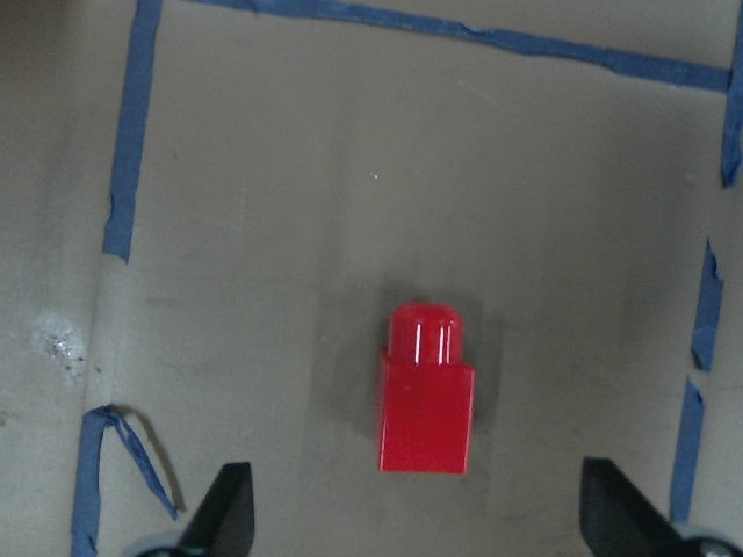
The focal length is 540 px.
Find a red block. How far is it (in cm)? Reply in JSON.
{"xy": [426, 380], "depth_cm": 17.2}
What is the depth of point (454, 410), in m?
0.173
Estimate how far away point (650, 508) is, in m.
0.117
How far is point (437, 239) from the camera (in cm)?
20.0
